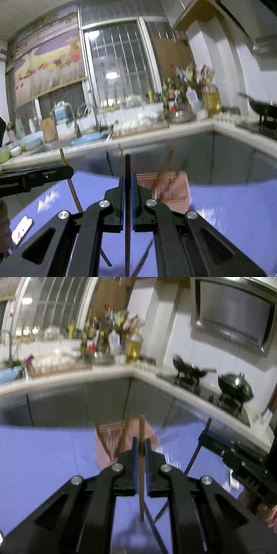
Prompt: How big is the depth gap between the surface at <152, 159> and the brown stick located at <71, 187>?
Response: It's 0.663 m deeper.

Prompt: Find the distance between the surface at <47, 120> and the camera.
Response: Estimated at 1.149 m.

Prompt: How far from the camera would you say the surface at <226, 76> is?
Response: Maybe 0.949 m.

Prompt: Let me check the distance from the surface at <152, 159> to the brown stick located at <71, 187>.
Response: approx 0.690 m

